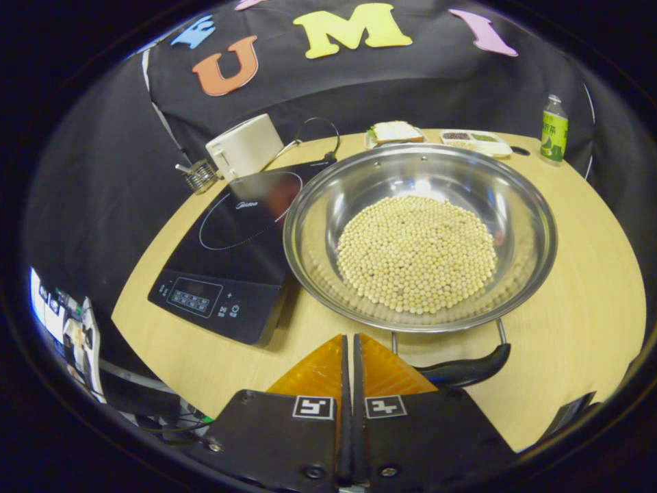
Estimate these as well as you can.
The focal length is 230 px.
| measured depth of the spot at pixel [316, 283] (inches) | 7.9 |
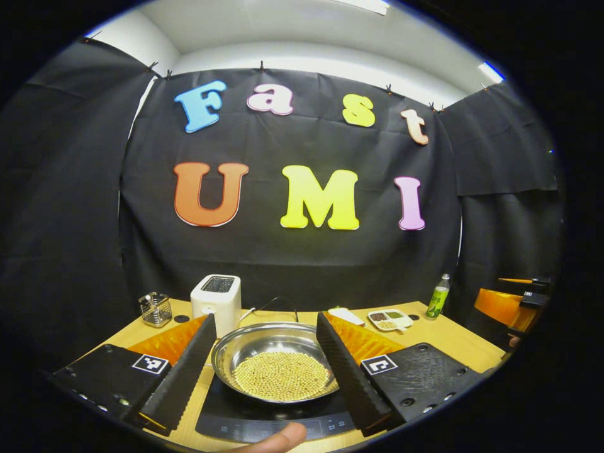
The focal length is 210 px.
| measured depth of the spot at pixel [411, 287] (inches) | 33.6 |
